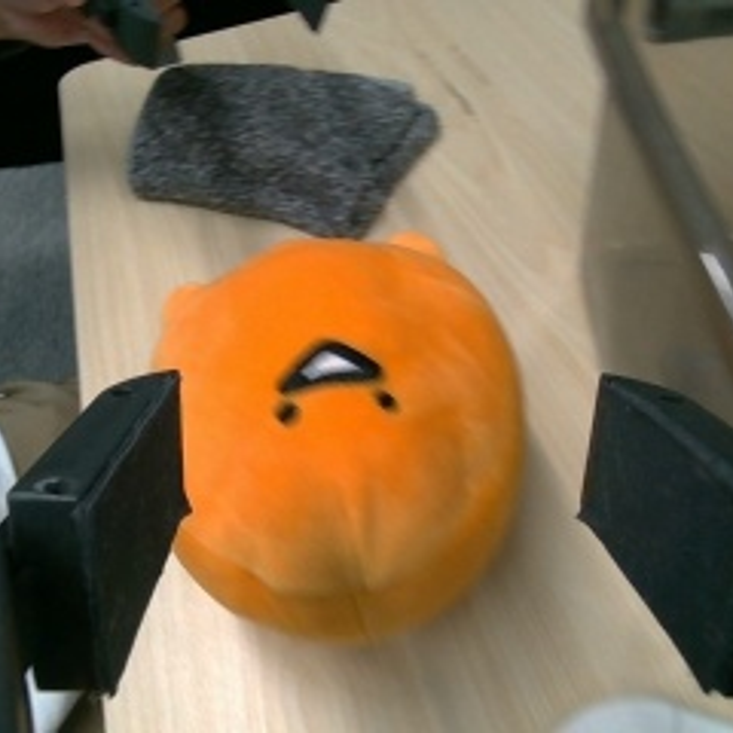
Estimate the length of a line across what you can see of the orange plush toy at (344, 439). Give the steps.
Real size: about 12.3 cm
Endpoints: (321, 239), (367, 637)
Size in the image = sqrt((367 - 321)^2 + (637 - 239)^2) = 401 px
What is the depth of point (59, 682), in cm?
7.1
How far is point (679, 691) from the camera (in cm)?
21.4
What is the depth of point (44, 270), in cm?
139.3
